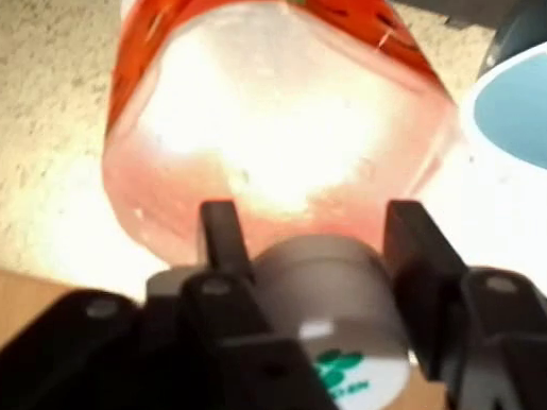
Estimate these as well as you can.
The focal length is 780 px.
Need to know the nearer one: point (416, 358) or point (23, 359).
point (23, 359)
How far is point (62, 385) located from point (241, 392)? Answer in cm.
~2.4 cm
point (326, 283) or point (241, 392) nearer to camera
point (241, 392)
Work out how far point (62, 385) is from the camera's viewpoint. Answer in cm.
~10.0 cm
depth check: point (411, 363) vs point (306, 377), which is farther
point (411, 363)
